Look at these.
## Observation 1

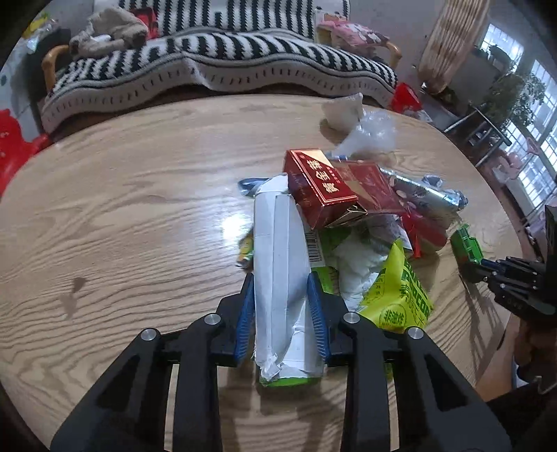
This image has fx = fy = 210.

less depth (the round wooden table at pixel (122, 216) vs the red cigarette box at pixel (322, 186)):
the red cigarette box
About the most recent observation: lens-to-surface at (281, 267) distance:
0.109 m
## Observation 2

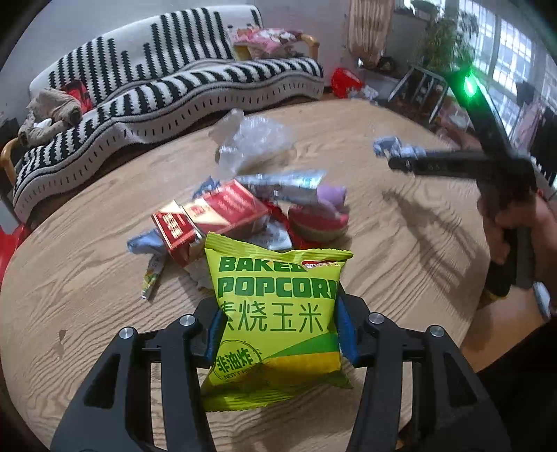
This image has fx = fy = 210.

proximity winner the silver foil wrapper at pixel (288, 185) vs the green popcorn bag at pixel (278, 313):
the green popcorn bag
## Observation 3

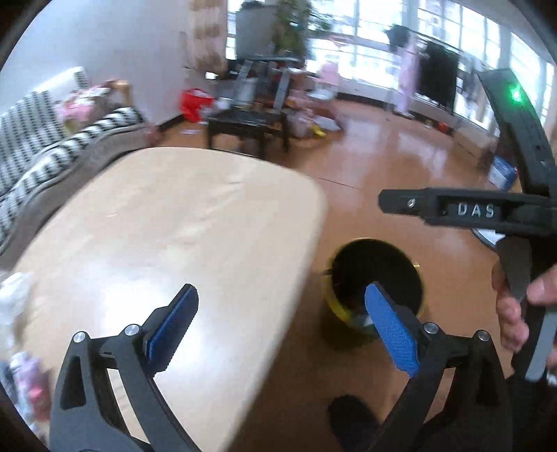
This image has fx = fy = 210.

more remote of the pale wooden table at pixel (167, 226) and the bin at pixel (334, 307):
the bin
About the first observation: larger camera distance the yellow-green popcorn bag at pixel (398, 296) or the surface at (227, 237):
the surface at (227, 237)
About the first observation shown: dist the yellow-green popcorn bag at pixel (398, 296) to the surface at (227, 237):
0.133 m
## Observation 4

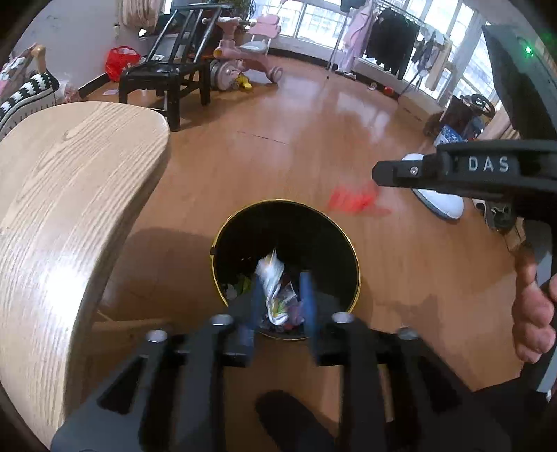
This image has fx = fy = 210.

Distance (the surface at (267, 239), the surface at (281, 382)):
0.352 m
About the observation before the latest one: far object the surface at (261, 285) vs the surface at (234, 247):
the surface at (234, 247)
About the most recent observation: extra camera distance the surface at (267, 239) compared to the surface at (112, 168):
0.340 m
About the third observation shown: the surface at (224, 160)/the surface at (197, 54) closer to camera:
the surface at (224, 160)
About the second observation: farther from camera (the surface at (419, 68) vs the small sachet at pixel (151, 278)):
the surface at (419, 68)
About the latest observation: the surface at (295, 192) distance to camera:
0.766 m
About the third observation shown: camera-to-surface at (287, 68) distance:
1.036 m
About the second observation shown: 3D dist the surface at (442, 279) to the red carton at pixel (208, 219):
0.257 m
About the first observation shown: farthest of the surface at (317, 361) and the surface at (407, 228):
the surface at (407, 228)
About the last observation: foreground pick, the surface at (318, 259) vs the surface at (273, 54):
the surface at (318, 259)
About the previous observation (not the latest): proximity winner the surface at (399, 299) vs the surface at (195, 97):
the surface at (399, 299)
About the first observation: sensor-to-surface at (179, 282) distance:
0.141 m
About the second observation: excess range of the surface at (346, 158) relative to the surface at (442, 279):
0.141 m
